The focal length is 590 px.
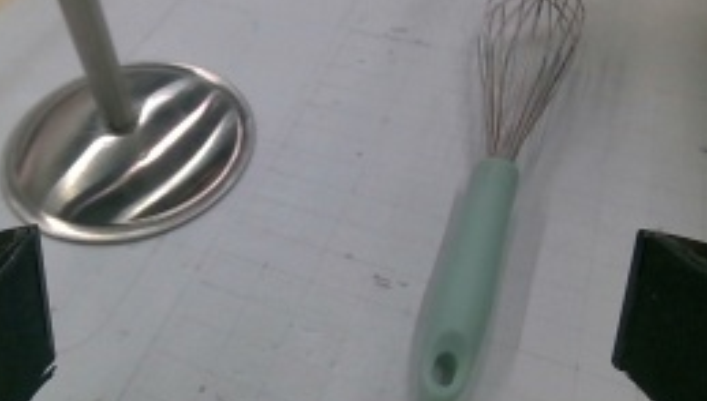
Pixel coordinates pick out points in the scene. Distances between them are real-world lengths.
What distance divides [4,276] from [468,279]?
21.2cm

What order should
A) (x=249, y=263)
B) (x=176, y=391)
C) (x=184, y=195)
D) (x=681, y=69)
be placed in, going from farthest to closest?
(x=681, y=69)
(x=184, y=195)
(x=249, y=263)
(x=176, y=391)

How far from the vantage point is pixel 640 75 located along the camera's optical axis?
391 millimetres

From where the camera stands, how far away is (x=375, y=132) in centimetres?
34.9

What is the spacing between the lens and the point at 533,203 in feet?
1.049

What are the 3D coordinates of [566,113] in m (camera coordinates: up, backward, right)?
(0.050, -0.365, 0.122)

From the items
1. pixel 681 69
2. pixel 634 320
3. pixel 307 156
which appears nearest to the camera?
pixel 634 320

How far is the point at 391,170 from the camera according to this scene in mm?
331

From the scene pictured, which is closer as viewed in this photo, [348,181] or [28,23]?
[348,181]

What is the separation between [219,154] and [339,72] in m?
0.103

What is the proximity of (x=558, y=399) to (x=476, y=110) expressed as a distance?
0.176m

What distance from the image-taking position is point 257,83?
1.233ft

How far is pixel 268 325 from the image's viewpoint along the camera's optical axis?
0.870ft

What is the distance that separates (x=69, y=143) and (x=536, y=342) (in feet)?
0.871

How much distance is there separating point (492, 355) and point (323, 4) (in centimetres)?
28.3

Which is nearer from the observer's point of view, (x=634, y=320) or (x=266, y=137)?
(x=634, y=320)

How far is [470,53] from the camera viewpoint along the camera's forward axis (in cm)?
40.0

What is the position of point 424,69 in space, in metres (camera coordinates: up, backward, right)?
(0.083, -0.388, 0.043)

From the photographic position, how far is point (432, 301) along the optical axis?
10.25 inches

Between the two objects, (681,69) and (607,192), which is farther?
(681,69)

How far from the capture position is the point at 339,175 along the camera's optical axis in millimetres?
326

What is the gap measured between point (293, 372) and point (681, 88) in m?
0.293

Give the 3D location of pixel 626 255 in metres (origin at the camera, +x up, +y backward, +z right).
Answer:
(-0.026, -0.301, 0.129)
